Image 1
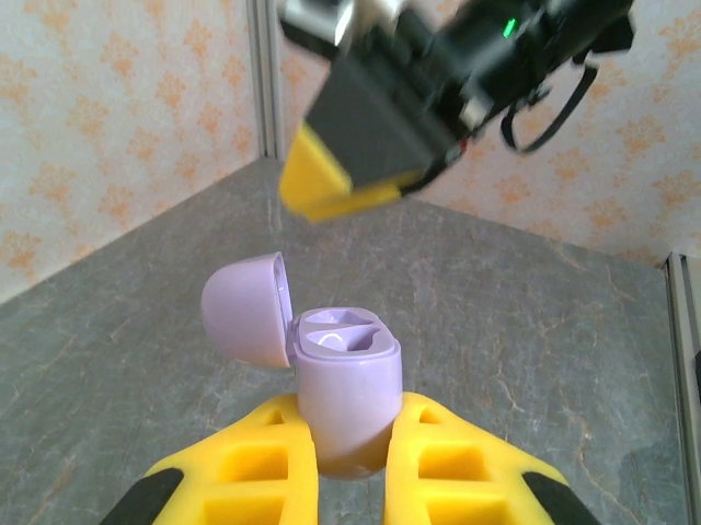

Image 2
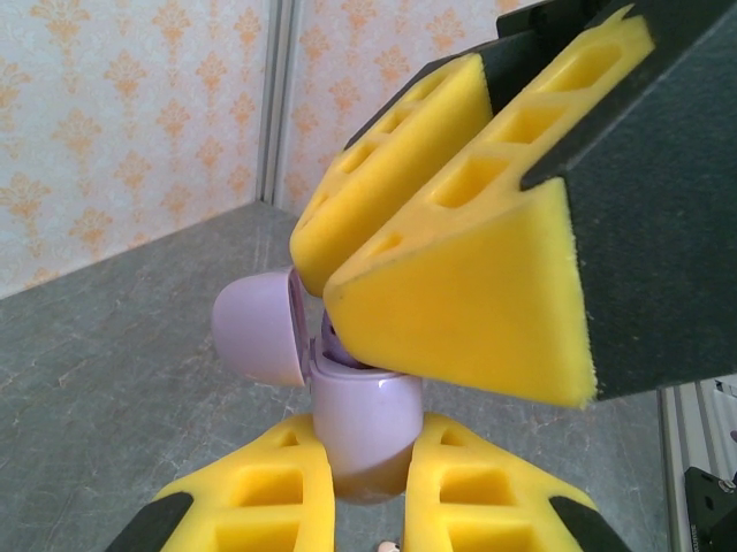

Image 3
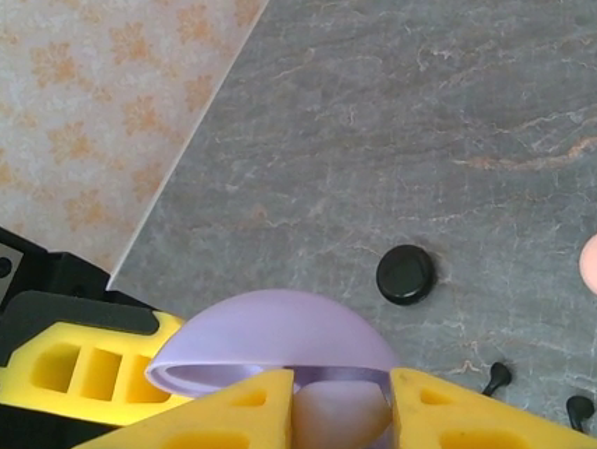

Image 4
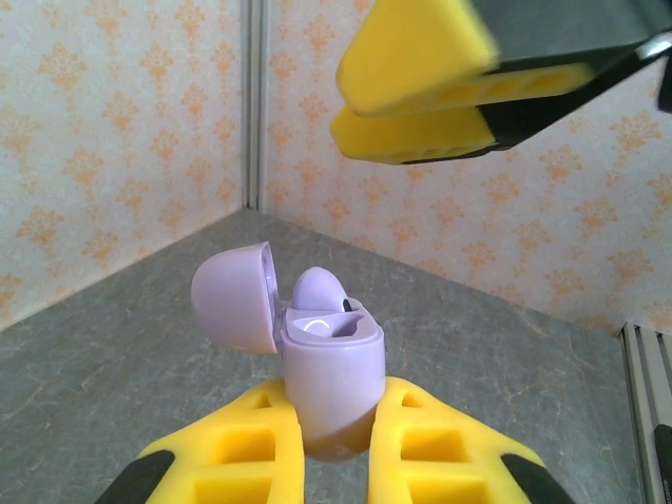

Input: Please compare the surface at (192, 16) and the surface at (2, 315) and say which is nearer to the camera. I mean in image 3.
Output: The closer one is the surface at (2, 315).
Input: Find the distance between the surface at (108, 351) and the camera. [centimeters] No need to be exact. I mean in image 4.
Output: Maybe 49 cm.
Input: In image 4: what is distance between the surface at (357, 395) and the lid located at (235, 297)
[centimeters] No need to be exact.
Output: Close to 3 cm.
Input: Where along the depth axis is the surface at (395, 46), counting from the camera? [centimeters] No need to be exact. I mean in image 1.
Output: I'd say 18 cm.
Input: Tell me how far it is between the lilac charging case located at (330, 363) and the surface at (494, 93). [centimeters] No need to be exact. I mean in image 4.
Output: ~8 cm
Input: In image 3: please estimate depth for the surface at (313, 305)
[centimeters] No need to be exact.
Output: It's 10 cm away.
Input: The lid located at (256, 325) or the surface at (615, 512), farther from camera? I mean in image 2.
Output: The surface at (615, 512), by depth.
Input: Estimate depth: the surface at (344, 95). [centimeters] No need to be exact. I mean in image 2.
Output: Roughly 74 cm.
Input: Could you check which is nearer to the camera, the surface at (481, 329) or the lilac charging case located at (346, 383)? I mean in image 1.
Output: The closer one is the lilac charging case located at (346, 383).
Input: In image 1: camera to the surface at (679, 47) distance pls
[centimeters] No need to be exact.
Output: The camera is 52 cm from the surface at (679, 47).
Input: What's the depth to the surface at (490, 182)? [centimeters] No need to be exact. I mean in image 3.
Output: That's 43 cm.
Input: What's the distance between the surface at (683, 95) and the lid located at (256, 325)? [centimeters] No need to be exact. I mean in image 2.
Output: Close to 7 cm.
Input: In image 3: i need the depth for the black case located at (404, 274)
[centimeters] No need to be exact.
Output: Around 43 cm.
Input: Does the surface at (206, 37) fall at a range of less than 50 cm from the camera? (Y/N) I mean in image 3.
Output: N
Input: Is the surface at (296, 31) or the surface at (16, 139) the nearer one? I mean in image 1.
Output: The surface at (296, 31) is the nearer one.
